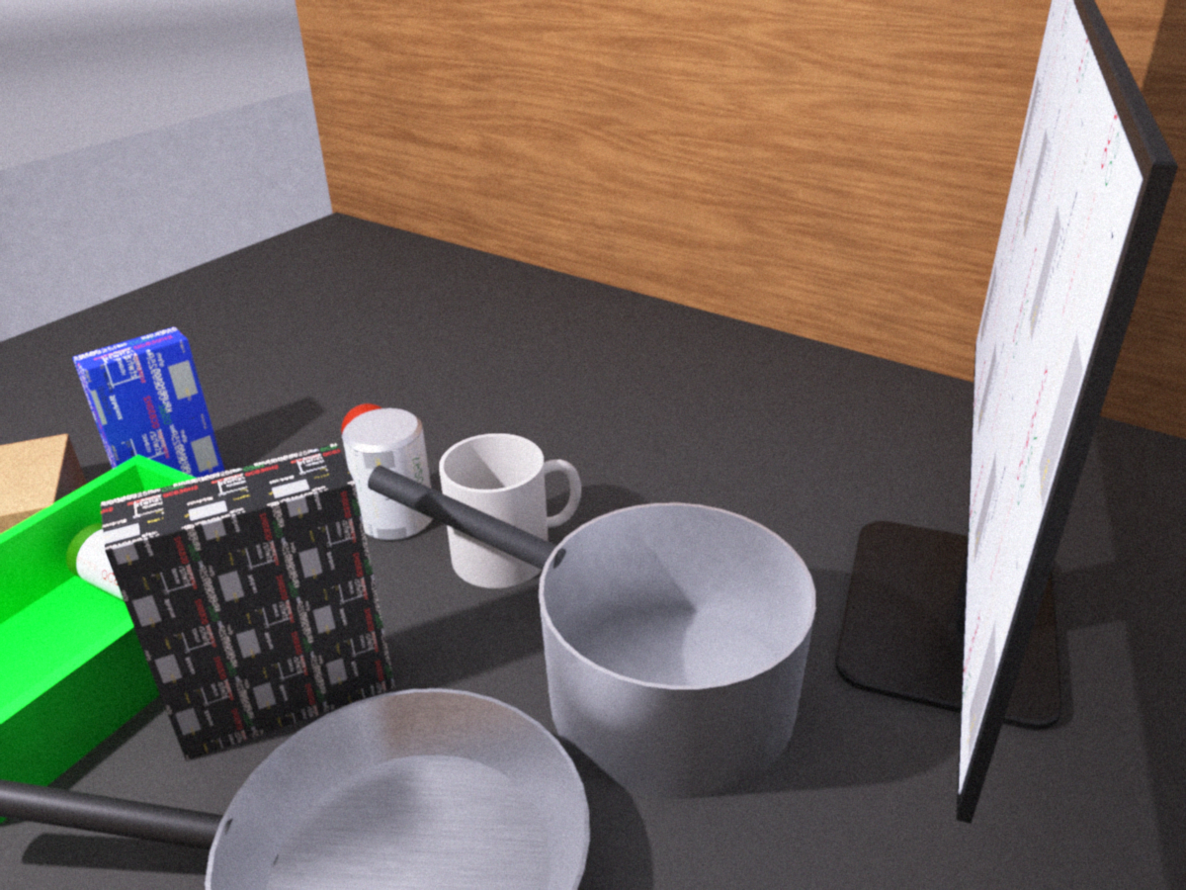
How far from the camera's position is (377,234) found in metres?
1.623

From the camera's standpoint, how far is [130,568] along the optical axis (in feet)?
2.029

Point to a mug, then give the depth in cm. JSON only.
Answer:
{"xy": [507, 504], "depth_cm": 82.3}

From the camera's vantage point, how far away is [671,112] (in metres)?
1.235

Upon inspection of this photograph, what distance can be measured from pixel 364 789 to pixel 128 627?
223mm

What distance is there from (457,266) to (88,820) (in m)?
1.035

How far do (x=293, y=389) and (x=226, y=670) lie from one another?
556mm

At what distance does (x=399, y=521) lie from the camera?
916mm

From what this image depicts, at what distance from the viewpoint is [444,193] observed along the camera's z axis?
1543 millimetres

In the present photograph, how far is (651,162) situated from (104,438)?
0.757 meters

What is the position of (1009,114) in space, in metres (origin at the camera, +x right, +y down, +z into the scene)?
(0.437, -0.347, 1.004)

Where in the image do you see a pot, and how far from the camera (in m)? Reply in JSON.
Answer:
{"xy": [659, 629], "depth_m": 0.816}

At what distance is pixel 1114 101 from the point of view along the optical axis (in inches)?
16.92

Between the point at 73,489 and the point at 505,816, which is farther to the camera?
the point at 73,489

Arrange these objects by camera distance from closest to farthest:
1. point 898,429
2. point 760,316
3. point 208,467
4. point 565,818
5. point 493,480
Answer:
point 565,818 < point 493,480 < point 208,467 < point 898,429 < point 760,316

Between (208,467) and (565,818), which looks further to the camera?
(208,467)

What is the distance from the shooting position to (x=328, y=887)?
625 millimetres

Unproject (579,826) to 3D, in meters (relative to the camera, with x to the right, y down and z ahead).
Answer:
(-0.009, 0.246, 0.619)

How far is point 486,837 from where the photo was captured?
2.143 feet
